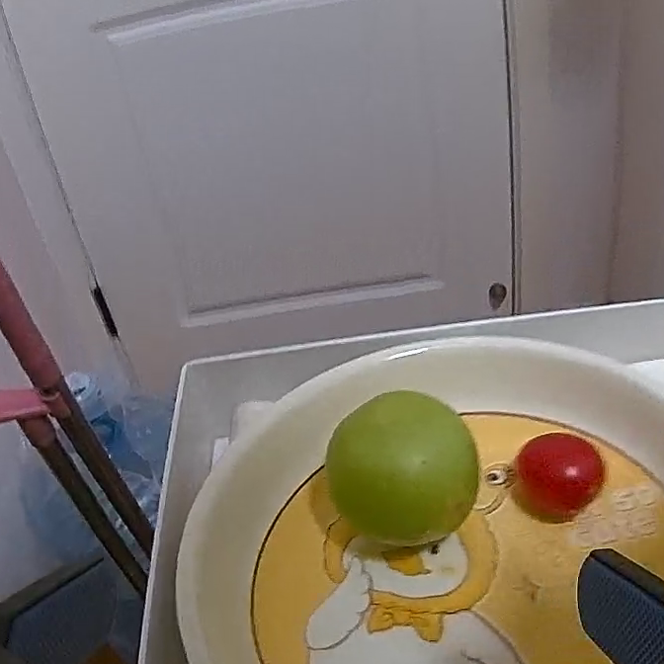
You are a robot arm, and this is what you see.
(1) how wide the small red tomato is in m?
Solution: approx. 0.033 m
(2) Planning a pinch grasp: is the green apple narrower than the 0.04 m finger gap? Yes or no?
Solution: no
